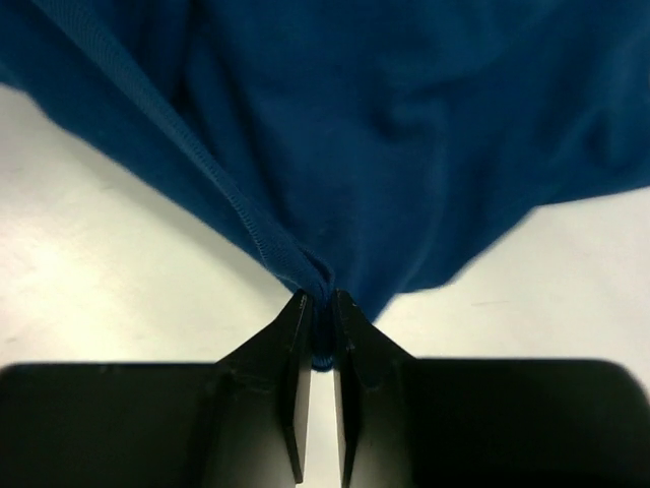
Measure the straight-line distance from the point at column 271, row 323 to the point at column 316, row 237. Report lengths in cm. Around 8.9 centimeters.
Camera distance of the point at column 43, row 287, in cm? Roughly 19.4 centimeters from the viewpoint.
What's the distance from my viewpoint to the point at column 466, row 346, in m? About 0.242 meters from the camera.
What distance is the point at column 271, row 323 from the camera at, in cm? Approximately 10.6 centimeters.
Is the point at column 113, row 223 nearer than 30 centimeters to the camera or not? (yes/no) Yes.
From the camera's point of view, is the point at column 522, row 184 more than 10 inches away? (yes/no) No.
